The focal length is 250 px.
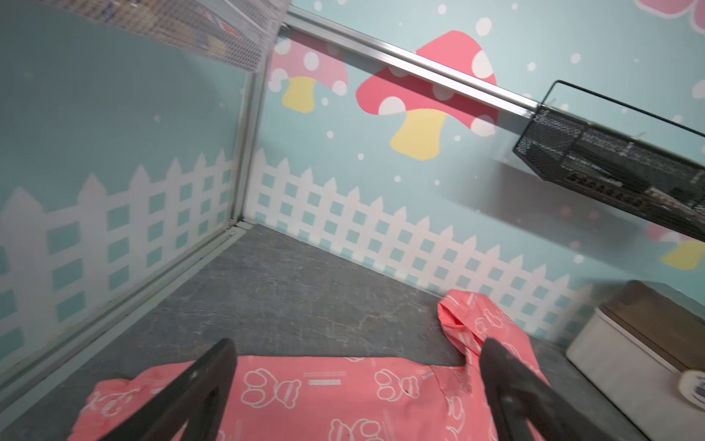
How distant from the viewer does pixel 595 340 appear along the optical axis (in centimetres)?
52.7

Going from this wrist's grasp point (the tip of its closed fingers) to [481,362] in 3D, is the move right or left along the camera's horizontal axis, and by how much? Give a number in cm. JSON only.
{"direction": "right", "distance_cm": 4.9}

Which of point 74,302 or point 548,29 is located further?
point 548,29

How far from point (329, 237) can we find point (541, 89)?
1.755 feet

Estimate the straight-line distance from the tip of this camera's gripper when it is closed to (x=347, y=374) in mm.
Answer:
288

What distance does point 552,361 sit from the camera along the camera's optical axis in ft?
1.776

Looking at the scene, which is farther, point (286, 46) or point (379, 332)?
point (286, 46)

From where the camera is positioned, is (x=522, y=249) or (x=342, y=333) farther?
(x=522, y=249)

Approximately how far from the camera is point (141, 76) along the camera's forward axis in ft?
0.997

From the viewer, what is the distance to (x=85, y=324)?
1.050ft

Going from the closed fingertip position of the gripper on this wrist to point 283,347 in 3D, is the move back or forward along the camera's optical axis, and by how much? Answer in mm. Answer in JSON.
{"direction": "forward", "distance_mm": 261}

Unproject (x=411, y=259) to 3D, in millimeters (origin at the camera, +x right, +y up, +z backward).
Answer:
(145, -103, -622)

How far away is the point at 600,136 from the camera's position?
0.370 meters

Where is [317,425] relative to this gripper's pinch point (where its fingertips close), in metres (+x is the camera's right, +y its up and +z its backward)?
(-0.041, -0.172, -0.183)

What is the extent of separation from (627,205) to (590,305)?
363mm

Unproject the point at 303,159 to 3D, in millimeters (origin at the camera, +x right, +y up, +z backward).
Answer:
(-118, 122, -578)

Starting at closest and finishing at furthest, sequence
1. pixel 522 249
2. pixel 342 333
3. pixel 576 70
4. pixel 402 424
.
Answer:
pixel 402 424, pixel 342 333, pixel 576 70, pixel 522 249

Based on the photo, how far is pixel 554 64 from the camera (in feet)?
1.508

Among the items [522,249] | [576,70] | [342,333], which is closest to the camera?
[342,333]

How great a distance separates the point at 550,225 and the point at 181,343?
28.14 inches

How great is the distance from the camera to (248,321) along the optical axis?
37.2 cm

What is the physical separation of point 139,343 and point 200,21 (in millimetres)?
335

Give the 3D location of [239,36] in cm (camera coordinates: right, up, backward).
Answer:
(-11.0, 16.2, -23.8)

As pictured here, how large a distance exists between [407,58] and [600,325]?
652mm

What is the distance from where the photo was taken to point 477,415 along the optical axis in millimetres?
345

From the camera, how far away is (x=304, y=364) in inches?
13.08

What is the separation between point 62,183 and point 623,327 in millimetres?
916
